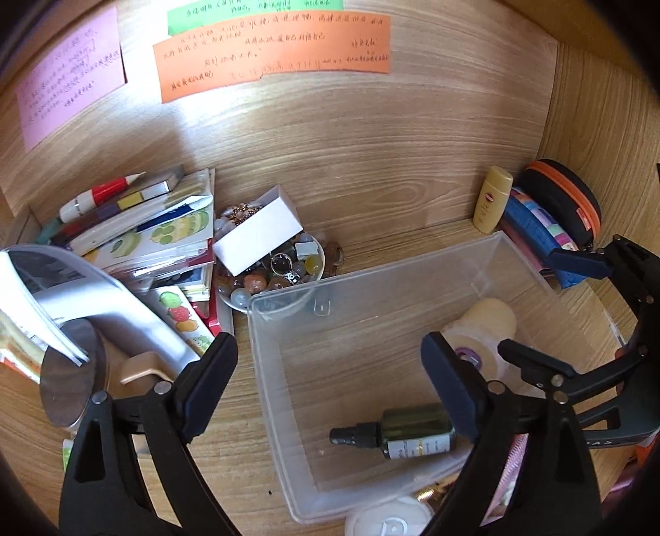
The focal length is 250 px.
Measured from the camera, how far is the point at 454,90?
0.21 metres

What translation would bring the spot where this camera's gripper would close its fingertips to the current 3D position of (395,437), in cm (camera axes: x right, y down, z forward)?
(4.4, 7.9, 0.7)

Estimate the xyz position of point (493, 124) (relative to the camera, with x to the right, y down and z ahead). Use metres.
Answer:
(0.224, -0.196, 0.253)

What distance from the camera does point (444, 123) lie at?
24.2 cm

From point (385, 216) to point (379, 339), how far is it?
0.518ft

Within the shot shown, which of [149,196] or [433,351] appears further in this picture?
[149,196]

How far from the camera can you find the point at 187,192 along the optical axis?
16.2 centimetres

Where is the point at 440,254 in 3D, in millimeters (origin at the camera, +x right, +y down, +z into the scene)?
(97, -11, 208)

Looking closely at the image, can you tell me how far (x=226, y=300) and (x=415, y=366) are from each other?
18.3cm

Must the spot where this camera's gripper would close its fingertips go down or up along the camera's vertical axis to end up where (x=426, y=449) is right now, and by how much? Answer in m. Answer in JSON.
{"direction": "down", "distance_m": 0.088}

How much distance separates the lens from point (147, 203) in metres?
0.15

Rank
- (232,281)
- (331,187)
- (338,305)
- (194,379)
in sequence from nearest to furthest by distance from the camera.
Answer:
(194,379) → (232,281) → (338,305) → (331,187)

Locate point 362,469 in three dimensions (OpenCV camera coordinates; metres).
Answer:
(0.026, 0.162, 0.155)

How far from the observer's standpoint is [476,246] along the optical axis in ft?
0.72

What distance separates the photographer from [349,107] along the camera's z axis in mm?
207

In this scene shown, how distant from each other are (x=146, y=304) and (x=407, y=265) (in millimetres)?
209

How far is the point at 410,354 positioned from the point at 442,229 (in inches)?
8.05

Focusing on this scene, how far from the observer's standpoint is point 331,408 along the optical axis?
0.635 ft

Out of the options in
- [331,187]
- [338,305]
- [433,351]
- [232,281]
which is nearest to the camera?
[433,351]

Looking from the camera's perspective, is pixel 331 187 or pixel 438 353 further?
pixel 331 187

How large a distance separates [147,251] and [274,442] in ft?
0.46

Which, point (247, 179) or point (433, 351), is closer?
point (433, 351)

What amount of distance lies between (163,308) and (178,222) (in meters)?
0.07

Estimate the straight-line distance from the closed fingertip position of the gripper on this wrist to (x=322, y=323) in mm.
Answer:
121

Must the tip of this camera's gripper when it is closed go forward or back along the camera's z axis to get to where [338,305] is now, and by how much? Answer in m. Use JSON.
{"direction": "forward", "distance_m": 0.100}

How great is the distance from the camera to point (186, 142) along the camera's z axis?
7.14 inches

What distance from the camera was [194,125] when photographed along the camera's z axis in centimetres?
17.3
